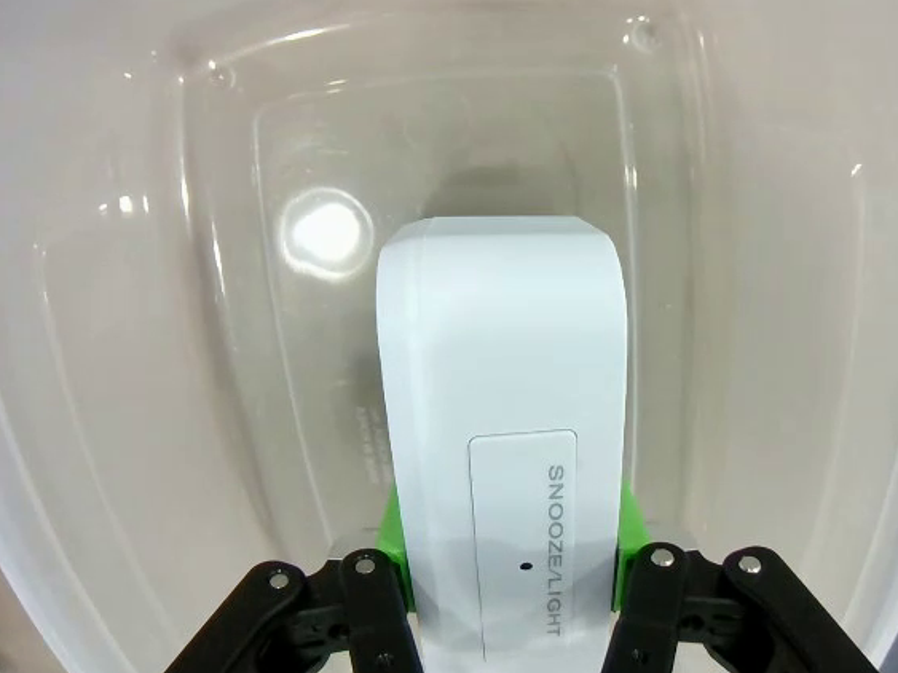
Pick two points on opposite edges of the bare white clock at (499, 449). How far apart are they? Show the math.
True size: about 4.6 cm
Edge pixels: (393, 452), (621, 447)
Apparent size = sqrt((621 - 393)^2 + (452 - 447)^2) = 228 px
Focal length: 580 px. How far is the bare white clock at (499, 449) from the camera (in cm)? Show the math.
Depth = focal length * true size / apparent size = 580 * 4.6 / 228 = 11.7 cm
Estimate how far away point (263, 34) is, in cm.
15.1
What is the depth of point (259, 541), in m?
0.207
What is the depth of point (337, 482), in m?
0.201
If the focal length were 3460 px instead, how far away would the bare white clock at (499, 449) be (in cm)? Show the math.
Depth = focal length * true size / apparent size = 3460 * 4.6 / 228 = 69.8 cm
